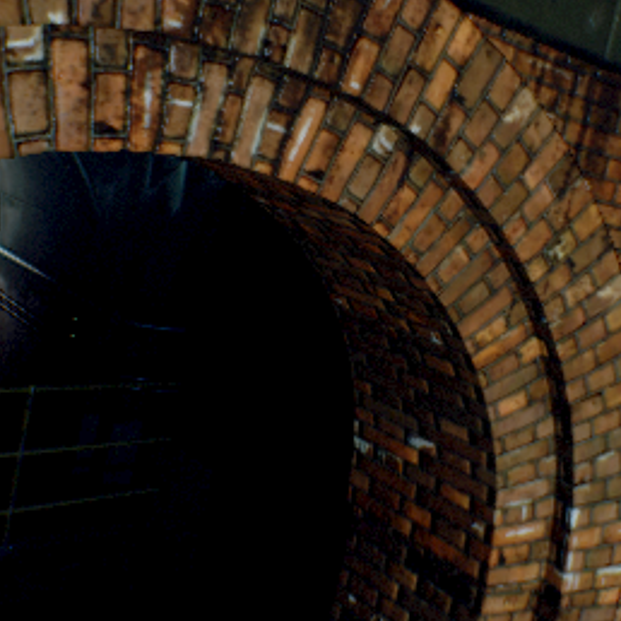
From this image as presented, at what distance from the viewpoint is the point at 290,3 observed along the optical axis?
1931 millimetres

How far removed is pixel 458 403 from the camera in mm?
3184

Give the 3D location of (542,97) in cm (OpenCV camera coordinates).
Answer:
(87, -80, 274)

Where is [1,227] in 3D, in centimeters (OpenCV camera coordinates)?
(-354, -101, 932)

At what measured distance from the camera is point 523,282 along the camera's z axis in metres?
2.84

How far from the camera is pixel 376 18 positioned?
2.10 metres

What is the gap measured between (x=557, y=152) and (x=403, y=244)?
2.15ft

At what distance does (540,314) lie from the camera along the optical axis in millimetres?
2893

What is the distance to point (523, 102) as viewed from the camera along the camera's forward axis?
250cm

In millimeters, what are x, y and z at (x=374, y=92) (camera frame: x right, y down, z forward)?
(194, -638, 2188)

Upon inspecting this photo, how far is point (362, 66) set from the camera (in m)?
2.13

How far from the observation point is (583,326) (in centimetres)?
296

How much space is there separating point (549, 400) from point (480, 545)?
2.29 feet

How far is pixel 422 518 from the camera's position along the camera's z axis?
140 inches

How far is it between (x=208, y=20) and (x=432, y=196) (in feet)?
3.52
